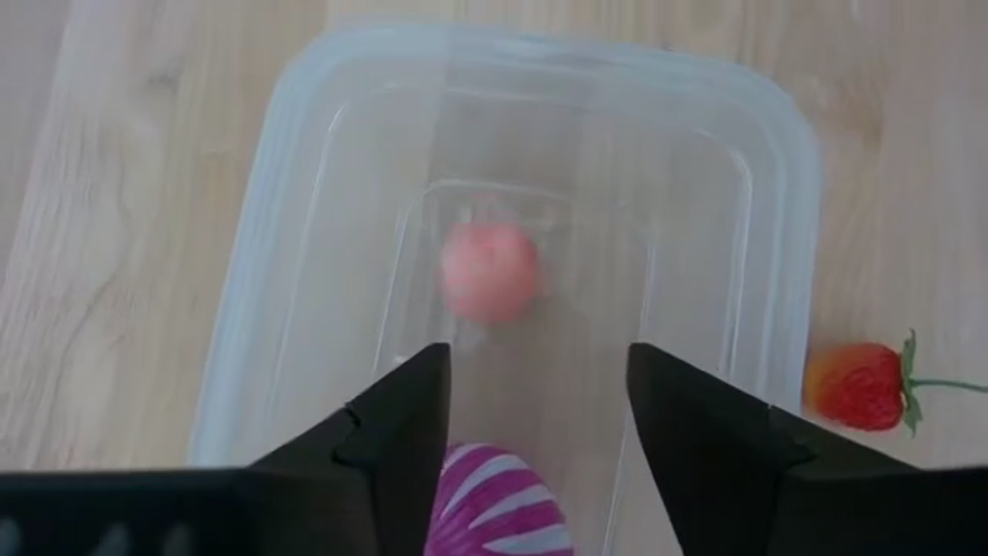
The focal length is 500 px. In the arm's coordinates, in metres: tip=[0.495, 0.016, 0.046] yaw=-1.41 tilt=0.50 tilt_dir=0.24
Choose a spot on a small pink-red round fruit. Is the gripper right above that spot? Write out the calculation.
Small pink-red round fruit: at (491, 278)
Spot straight below the gripper: (538, 366)
Gap right in the picture: about -0.013 m
Gap up in the picture: about 0.025 m
Picture right, in the arm's axes = (cos(yaw), sin(yaw)) = (cos(-1.41), sin(-1.41)) = (0.160, -0.987)
Picture up, in the arm's axes = (-sin(yaw), cos(yaw)) = (0.987, 0.160)
Move = gap right * picture right + gap up * picture up = -0.013 * (0.160, -0.987) + 0.025 * (0.987, 0.160) = (0.023, 0.017) m
Target = tip + move = (0.495, 0.016) + (0.023, 0.017) = (0.518, 0.033) m
Length of the move = sqrt(0.023^2 + 0.017^2) = 0.029 m
Lined up (within 0.02 m)? 0.029 >= 0.02, so no
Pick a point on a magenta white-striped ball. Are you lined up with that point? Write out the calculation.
Magenta white-striped ball: at (496, 510)
Spot straight below the gripper: (538, 366)
Gap right in the picture: about -0.011 m
Gap up in the picture: about -0.031 m
Picture right, in the arm's axes = (cos(yaw), sin(yaw)) = (cos(-1.41), sin(-1.41)) = (0.160, -0.987)
Picture up, in the arm's axes = (-sin(yaw), cos(yaw)) = (0.987, 0.160)
Move = gap right * picture right + gap up * picture up = -0.011 * (0.160, -0.987) + (-0.031) * (0.987, 0.160) = (-0.032, 0.006) m
Target = tip + move = (0.495, 0.016) + (-0.032, 0.006) = (0.463, 0.022) m
Length of the move = sqrt((-0.032)^2 + 0.006^2) = 0.033 m
Lined up (within 0.02 m)? 0.033 >= 0.02, so no
